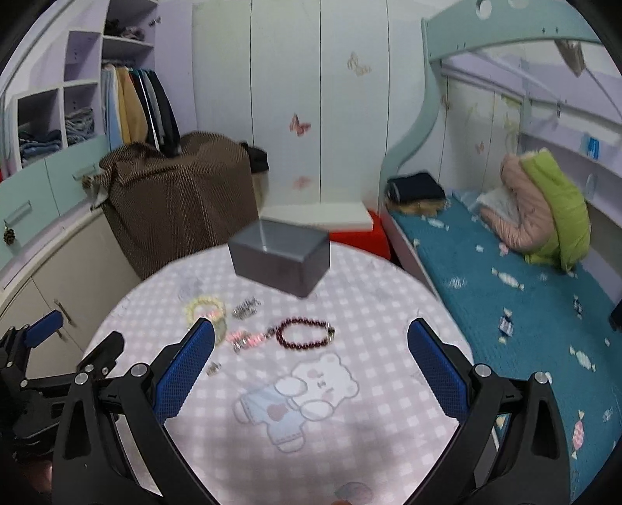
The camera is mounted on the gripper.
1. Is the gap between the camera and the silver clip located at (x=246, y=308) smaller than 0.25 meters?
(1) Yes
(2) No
2
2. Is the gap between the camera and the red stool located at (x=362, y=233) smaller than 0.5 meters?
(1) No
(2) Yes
1
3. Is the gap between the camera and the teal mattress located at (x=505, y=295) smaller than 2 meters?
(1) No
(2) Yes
2
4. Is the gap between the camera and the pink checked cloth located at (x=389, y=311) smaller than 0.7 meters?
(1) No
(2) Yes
2
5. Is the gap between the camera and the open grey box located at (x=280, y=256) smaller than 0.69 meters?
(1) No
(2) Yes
2
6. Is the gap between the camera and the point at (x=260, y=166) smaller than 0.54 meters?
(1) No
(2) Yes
1
